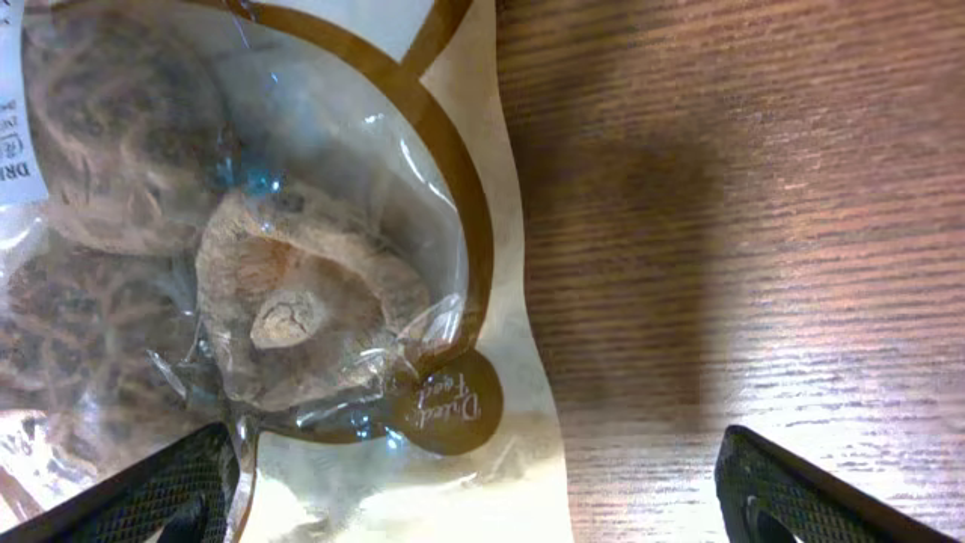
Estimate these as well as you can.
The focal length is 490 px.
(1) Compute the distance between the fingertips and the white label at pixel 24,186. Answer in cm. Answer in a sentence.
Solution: I estimate 9.2 cm.
